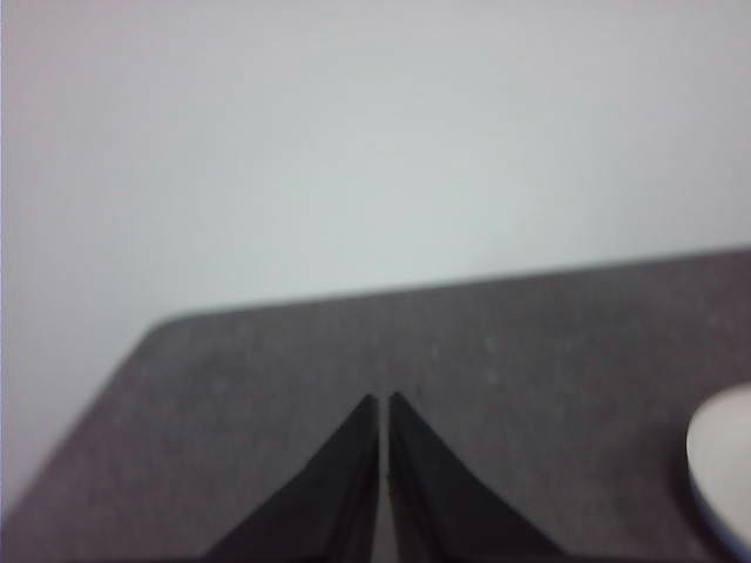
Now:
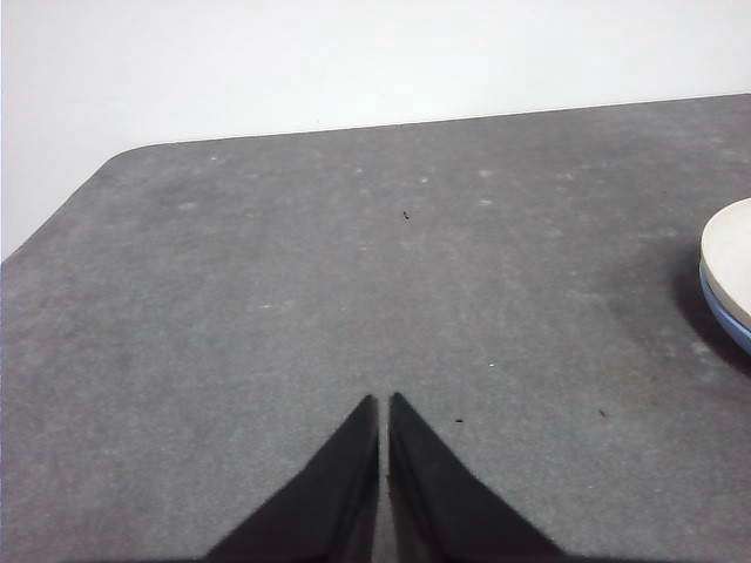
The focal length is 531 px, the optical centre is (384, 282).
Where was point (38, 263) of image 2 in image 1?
[84, 451]
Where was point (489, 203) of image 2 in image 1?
[495, 378]
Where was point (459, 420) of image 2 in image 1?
out of view
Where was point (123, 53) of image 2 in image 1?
[168, 241]
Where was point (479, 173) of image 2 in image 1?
[485, 343]
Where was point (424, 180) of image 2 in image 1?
[434, 352]
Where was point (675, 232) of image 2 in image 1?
[668, 413]
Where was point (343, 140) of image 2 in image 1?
[359, 307]
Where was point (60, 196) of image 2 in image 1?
[100, 363]
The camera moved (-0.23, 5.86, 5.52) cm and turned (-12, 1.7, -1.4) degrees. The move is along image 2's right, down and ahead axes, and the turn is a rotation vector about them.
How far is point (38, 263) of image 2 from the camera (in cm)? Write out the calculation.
Same point in image 1: (84, 451)
Lens distortion: small
Corrected for the turn = (84, 451) rotated by (12, -1.7, 1.4) degrees = (73, 329)
Shift in y = 329 − 263 = 66 px
Pixels from centre = 329 − 282 = 47 px
Depth = (focal length × move down − pixels from centre × move ahead) ÷ shift = (531 × 5.86 − 47 × 5.52) ÷ 66 = (3111.66 − 259.44) ÷ 66 = 2852.22 ÷ 66 = 43.2 cm
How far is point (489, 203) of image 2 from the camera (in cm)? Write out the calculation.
Same point in image 1: (495, 378)
Lens distortion: small
Corrected for the turn = (495, 378) rotated by (12, -1.7, 1.4) degrees = (476, 268)
Shift in y = 268 − 203 = 65 px
Pixels from centre = 268 − 282 = -14 px
Depth = (focal length × move down − pixels from centre × move ahead) ÷ shift = (531 × 5.86 − (-14) × 5.52) ÷ 65 = (3111.66 − (-77.28)) ÷ 65 = 3188.94 ÷ 65 = 49.1 cm
